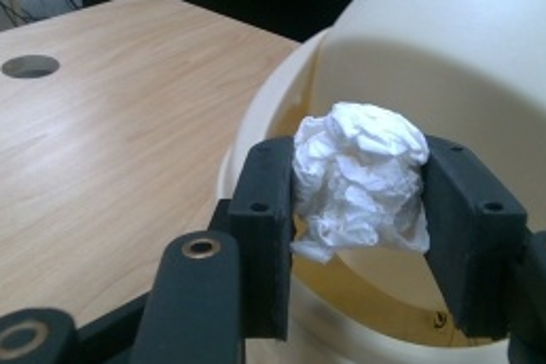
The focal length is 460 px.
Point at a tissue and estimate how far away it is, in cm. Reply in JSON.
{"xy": [360, 149], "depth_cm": 9.2}
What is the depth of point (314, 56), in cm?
14.5
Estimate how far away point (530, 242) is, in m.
0.07
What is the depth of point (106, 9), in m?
0.57
